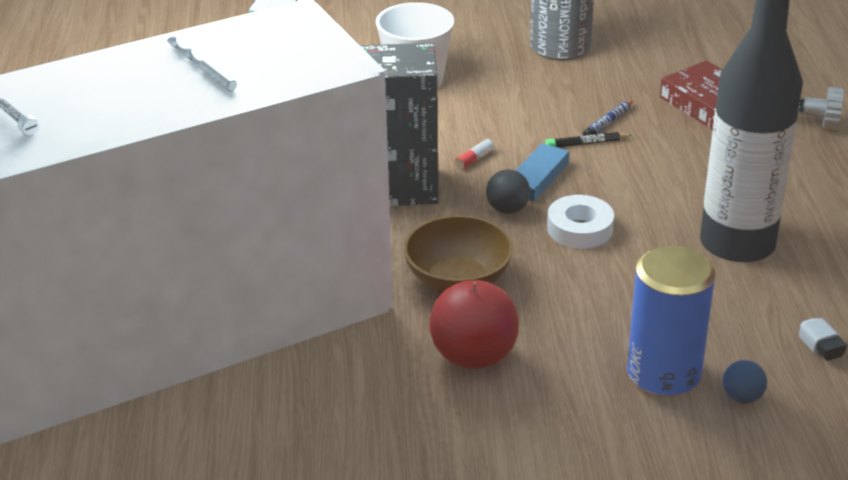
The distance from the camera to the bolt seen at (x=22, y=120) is 1.1m.
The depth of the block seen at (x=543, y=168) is 1.5m.
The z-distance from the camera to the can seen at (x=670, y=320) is 1.2m.
